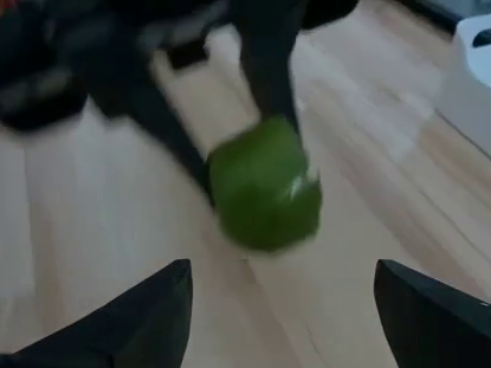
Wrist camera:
Q: Would moving the gripper 0.02 m in its pointing direction leave it still before the green fruit at 264,184? (Y/N)
A: Y
Q: Tell me the sideways distance I'd have to cover to line up with the green fruit at 264,184. I need it in metres.
A: left by 0.007 m
Q: How far vertically does the green fruit at 264,184 sit from the gripper's forward line, in the gripper's own frame? I need it in metres.
A: up by 0.017 m
